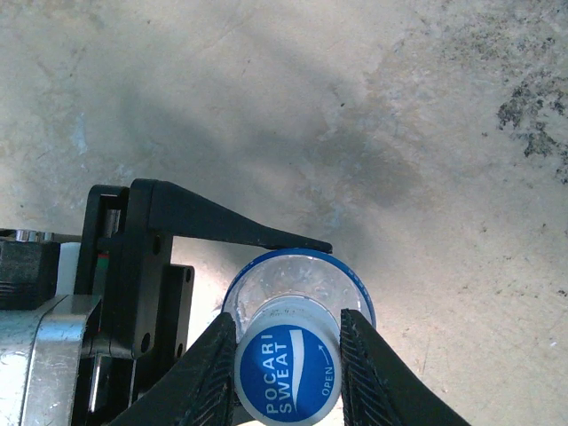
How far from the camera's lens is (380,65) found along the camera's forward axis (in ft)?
0.821

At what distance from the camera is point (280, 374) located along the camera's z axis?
89 mm

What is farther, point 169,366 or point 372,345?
point 169,366

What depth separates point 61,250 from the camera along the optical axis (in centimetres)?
13.3

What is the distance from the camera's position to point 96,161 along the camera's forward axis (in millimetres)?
290

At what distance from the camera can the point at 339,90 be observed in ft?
0.837

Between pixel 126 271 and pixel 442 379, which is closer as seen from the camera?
pixel 126 271

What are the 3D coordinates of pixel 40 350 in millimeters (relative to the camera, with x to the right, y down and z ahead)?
(-53, 30, 75)

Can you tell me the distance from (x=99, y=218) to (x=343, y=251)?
0.163 m

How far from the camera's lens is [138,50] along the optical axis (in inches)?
11.29

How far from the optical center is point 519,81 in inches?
9.17

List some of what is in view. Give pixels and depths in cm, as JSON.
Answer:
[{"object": "blue-topped cap", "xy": [289, 377], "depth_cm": 8.8}]

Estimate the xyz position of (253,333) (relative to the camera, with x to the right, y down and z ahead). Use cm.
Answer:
(-0.8, 3.2, 9.2)

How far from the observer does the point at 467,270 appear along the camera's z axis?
0.235 metres

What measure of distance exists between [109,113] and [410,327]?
29.0cm

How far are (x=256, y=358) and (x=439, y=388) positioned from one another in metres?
0.203

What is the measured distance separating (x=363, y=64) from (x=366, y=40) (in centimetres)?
1.8

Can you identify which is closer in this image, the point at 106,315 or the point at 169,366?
the point at 106,315
